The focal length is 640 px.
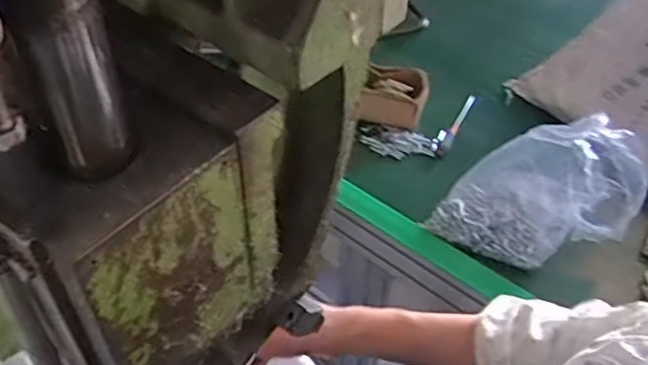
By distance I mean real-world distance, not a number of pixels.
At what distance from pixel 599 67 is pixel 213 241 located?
0.961 m

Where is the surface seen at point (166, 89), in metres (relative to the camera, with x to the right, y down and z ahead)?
(-0.068, -0.040, 0.275)

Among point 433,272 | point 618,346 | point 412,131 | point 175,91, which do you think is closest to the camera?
point 175,91

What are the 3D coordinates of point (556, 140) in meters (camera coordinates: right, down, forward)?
(0.290, -0.052, 0.794)

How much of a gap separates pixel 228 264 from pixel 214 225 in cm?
3.2

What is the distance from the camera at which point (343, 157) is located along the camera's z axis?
1.128 ft

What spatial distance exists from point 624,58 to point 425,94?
336mm

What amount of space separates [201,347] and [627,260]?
781mm

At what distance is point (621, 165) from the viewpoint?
811mm

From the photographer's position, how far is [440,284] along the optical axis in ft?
2.889

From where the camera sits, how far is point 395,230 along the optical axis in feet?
2.959

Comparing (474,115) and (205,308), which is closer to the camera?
(205,308)

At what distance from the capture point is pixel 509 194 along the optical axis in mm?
914

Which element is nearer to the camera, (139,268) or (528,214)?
(139,268)

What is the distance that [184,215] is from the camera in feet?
0.835

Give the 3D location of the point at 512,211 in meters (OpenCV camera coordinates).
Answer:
(0.266, 0.041, 0.896)

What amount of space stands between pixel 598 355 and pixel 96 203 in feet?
1.155

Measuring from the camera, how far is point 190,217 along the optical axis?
258 millimetres

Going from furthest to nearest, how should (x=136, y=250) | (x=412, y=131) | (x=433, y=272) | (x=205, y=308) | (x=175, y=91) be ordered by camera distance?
(x=412, y=131)
(x=433, y=272)
(x=205, y=308)
(x=175, y=91)
(x=136, y=250)

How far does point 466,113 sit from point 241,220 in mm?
872

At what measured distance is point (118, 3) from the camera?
12.51 inches

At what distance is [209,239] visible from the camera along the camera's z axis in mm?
278

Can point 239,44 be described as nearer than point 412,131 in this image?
Yes
